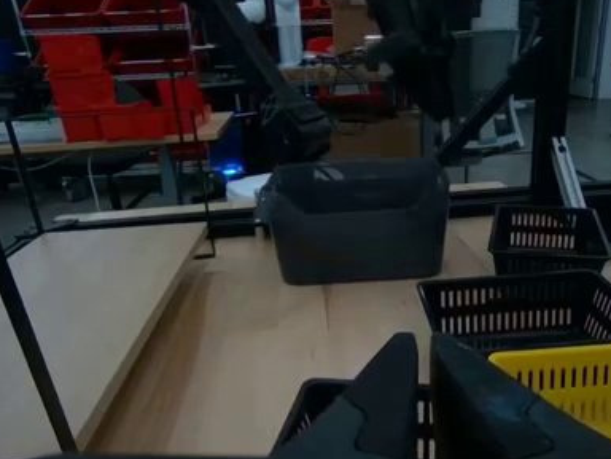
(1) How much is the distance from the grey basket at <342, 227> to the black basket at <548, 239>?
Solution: 25.3cm
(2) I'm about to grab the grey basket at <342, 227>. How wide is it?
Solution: 18.6cm
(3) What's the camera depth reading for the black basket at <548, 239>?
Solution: 61.7cm
